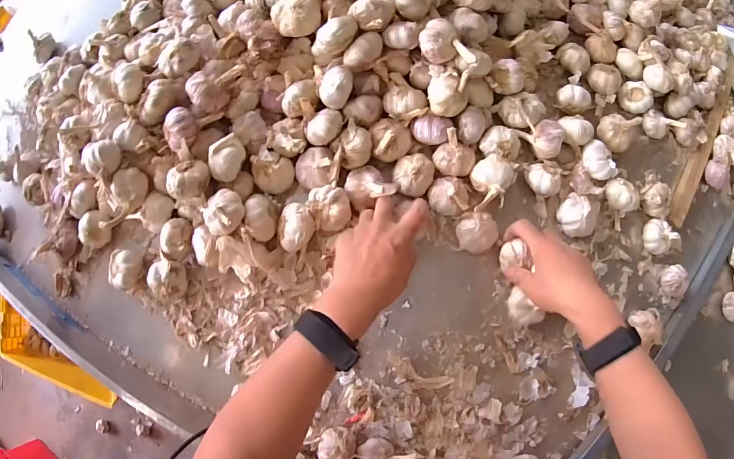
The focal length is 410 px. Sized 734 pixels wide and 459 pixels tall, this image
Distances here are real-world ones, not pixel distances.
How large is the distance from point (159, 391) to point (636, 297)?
700 millimetres

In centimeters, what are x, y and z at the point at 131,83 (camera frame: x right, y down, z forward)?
(-31.0, -19.5, 44.7)

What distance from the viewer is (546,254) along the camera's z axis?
40.8 cm

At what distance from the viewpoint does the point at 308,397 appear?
1.096ft

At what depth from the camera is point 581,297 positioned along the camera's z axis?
1.161ft

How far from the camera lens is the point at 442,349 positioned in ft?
1.621

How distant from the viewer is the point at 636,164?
54.1 cm

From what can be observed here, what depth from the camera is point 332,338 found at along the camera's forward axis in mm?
364

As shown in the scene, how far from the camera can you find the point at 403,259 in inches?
16.53

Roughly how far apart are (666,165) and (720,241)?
0.540ft

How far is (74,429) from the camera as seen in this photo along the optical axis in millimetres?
1328

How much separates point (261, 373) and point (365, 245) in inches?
6.36

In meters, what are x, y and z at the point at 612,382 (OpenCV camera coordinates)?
(0.223, 0.138, 0.310)

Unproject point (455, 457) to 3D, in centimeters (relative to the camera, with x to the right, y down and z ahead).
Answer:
(10.7, 29.5, 46.8)

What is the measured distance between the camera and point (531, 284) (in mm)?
411
